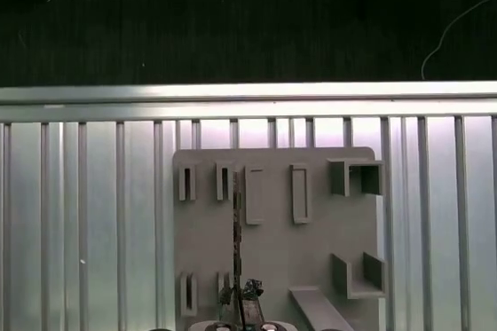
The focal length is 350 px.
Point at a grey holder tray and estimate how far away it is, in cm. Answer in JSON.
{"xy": [308, 217], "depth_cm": 34.5}
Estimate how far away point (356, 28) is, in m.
1.180
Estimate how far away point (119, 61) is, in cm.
116.5
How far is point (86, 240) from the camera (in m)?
0.362
